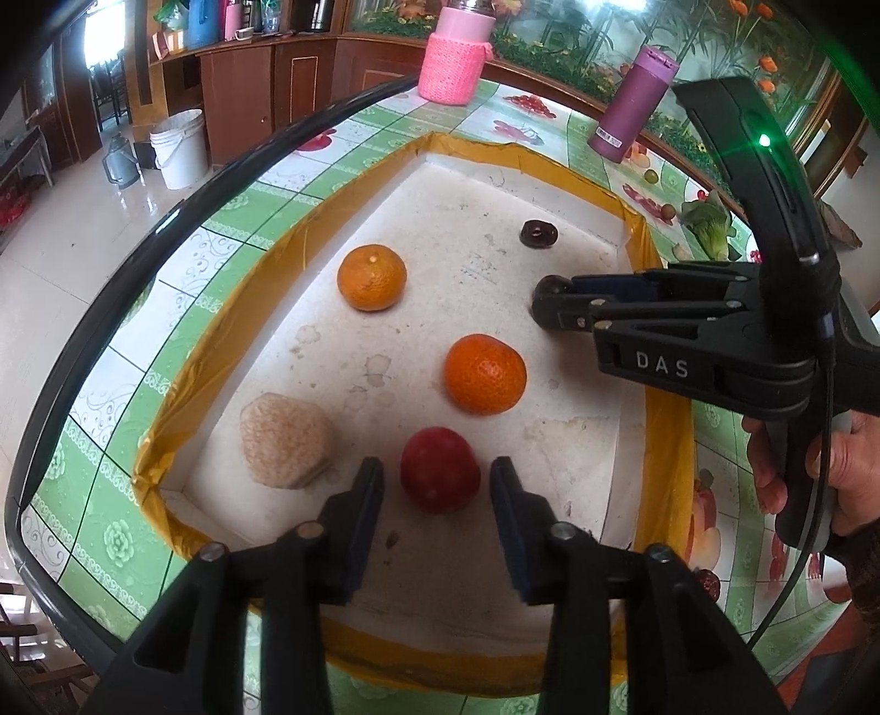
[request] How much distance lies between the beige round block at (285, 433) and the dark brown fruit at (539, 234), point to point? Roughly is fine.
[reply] roughly 19 centimetres
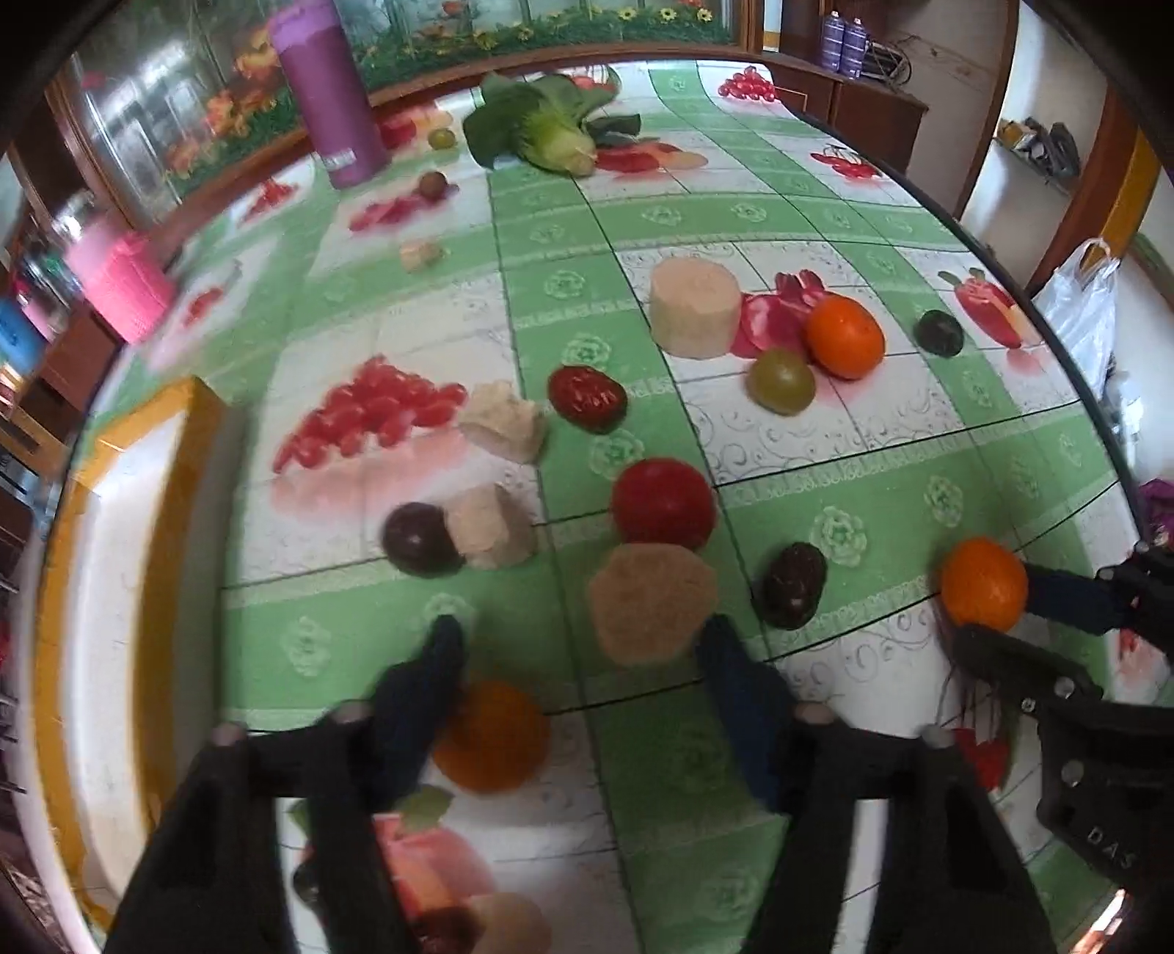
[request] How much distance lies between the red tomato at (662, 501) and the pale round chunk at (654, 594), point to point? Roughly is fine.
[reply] roughly 3 centimetres
